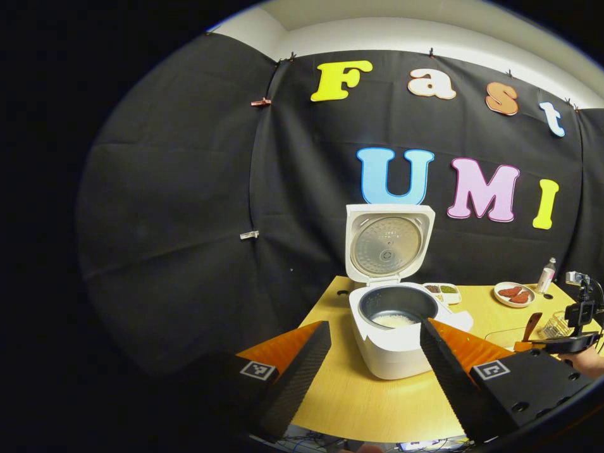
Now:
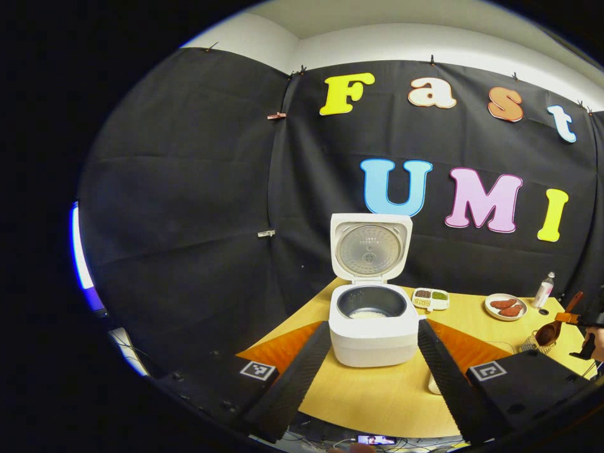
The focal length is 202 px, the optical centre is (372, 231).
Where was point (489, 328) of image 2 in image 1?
[504, 316]
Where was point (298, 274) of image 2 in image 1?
[288, 280]
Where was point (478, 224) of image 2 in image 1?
[479, 214]
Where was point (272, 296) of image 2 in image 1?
[262, 305]
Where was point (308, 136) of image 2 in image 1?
[297, 124]
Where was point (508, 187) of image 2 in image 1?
[507, 177]
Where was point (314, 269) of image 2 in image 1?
[307, 272]
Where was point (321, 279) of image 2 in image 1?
[318, 284]
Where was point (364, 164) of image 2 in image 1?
[361, 153]
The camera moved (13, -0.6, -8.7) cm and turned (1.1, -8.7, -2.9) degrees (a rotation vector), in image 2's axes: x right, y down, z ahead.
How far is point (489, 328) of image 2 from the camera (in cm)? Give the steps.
Same point in image 1: (504, 316)
Lens distortion: too large to triangulate
Estimated depth ≈ 57.5 cm
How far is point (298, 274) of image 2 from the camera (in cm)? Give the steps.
Same point in image 1: (288, 280)
Lens distortion: too large to triangulate
Estimated depth ≈ 109.0 cm
